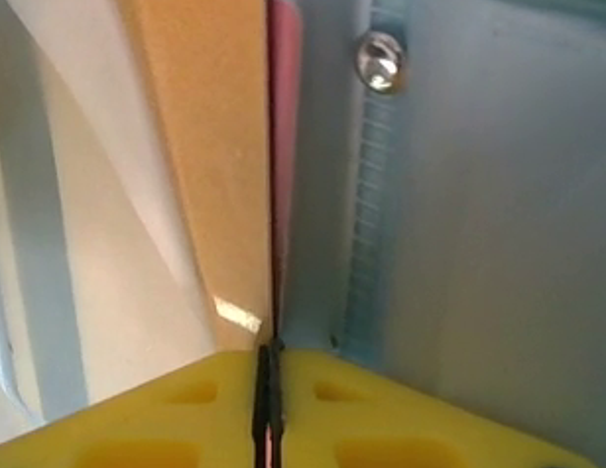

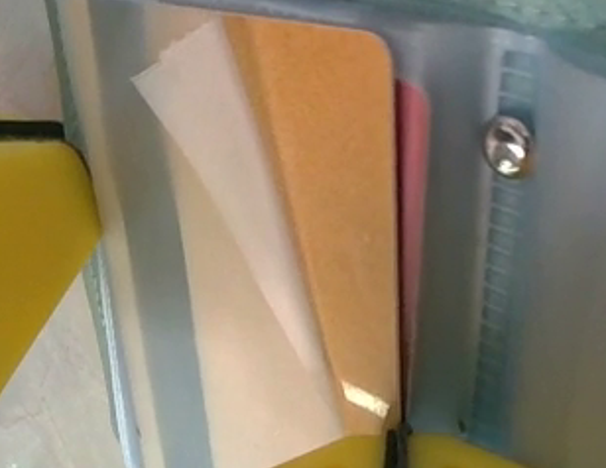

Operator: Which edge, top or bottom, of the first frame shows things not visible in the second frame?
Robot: Bottom
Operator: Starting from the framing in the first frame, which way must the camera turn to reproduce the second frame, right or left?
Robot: Left
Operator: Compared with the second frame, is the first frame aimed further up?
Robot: No
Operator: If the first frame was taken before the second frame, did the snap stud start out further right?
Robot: No
